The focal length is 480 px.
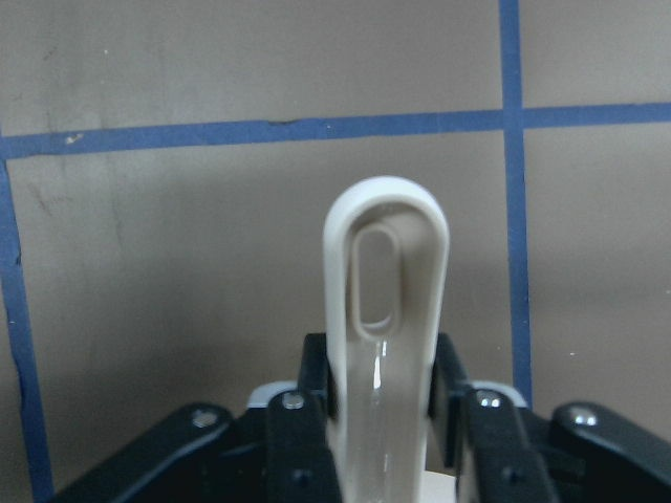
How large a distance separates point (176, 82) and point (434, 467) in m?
0.21

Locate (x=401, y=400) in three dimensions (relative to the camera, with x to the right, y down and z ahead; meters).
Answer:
(0.019, 0.047, 0.153)

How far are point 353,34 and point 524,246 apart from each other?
0.422ft

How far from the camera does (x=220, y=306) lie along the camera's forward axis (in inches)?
8.75

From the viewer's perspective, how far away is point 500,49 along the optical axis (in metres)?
0.23

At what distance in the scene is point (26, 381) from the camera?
0.22m

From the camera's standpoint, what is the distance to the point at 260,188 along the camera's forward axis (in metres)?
0.22

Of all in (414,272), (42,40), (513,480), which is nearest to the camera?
(513,480)

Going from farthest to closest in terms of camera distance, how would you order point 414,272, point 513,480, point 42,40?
1. point 42,40
2. point 414,272
3. point 513,480

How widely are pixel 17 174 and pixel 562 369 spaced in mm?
269

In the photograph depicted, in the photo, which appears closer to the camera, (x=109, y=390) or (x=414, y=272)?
(x=414, y=272)

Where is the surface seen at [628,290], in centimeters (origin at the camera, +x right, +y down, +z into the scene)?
(14.3, 2.0, 24.0)

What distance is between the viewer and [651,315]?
24.2cm

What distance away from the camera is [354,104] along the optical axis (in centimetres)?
22.3

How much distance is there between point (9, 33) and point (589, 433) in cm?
26.0

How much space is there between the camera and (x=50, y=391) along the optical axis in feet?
0.71

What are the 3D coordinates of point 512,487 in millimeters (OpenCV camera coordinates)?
(28, 39, 78)

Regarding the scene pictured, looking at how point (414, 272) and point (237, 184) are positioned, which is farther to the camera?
point (237, 184)

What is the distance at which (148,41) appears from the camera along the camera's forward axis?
214 millimetres

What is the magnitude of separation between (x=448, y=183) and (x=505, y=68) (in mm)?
61

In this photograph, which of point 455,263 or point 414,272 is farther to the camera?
point 455,263

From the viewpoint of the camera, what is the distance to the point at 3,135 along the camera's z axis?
21.1cm
